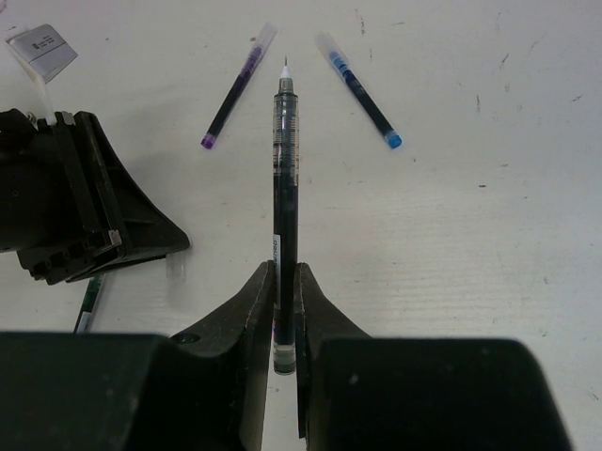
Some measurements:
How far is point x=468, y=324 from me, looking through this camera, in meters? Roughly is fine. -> 0.23 m
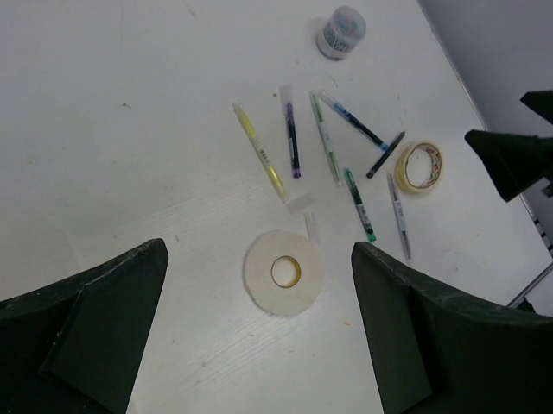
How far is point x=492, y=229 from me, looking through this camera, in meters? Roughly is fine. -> 0.61 m
